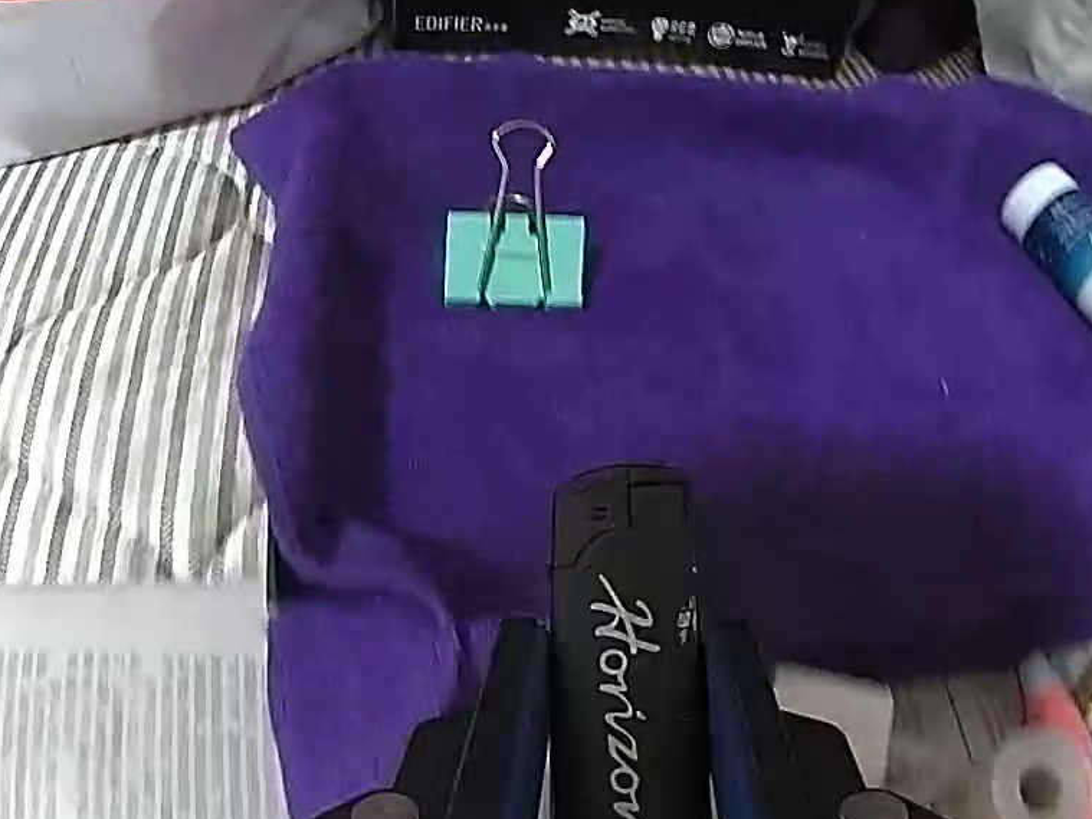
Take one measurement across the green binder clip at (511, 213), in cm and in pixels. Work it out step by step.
Physical size ≈ 3.8 cm
Opposite edges: (451, 212), (580, 216)
Size in the image = √((580 - 451)² + (216 - 212)²) = 129 px
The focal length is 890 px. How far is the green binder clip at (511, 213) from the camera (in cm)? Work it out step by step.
Distance = focal length · physical size / size in the image = 890 · 3.8 / 129 = 26.2 cm
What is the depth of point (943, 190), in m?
0.330
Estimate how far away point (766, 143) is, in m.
0.316
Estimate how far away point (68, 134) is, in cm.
26.9
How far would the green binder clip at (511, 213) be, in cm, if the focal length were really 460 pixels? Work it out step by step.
Distance = focal length · physical size / size in the image = 460 · 3.8 / 129 = 13.6 cm
